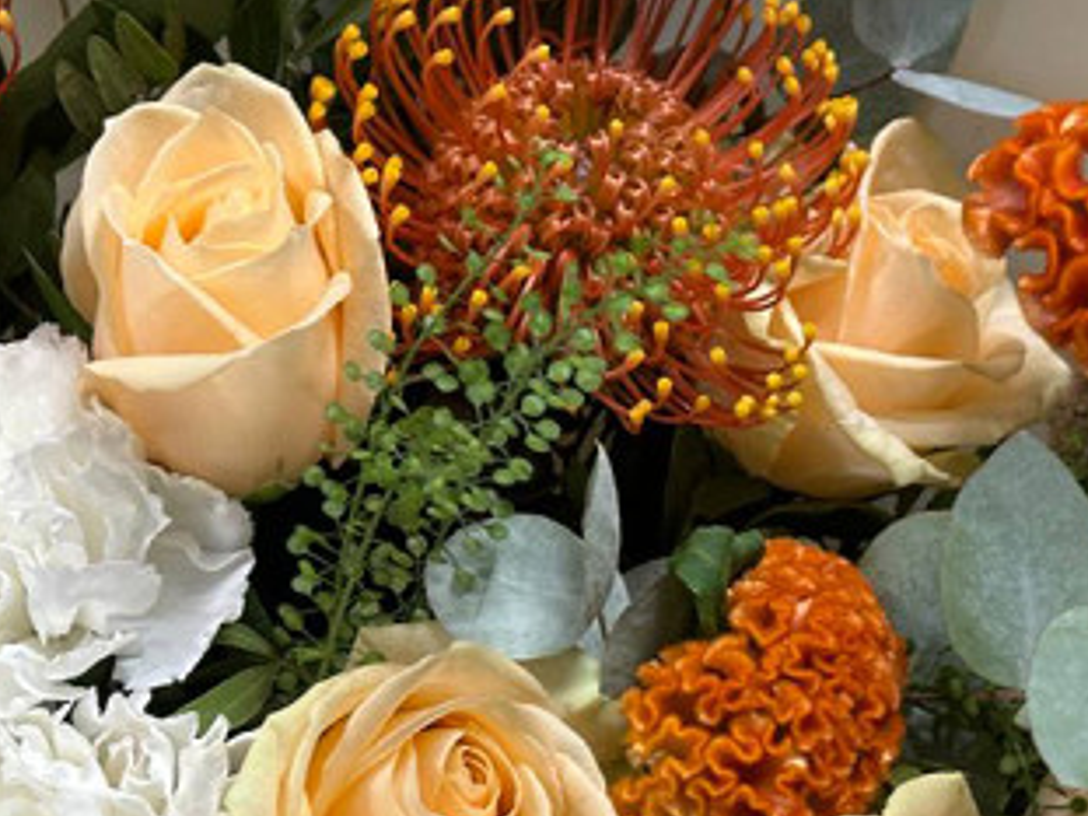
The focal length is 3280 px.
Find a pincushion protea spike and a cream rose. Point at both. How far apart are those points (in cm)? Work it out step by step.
Pincushion protea spike: at (606, 152), depth ≈ 48.9 cm
Cream rose: at (225, 278), depth ≈ 46.2 cm
Offset in the image plane ≈ 5.8 cm
Depth offset = 48.9 − 46.2 = 2.7 cm
Distance = √(offset in the image plane² + depth offset²) = √(5.8² + 2.7²) = 6.4 cm
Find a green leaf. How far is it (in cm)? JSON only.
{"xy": [1019, 558], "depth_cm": 46.9}
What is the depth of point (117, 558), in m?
0.464
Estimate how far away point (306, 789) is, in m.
0.460
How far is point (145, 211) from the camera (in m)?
0.470
